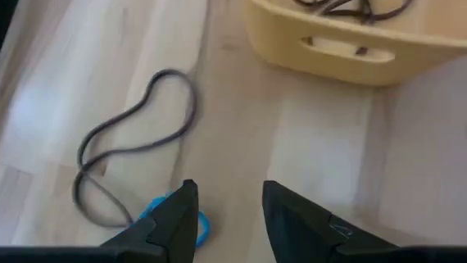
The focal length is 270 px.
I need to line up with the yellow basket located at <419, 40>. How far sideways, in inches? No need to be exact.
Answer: 2in to the right
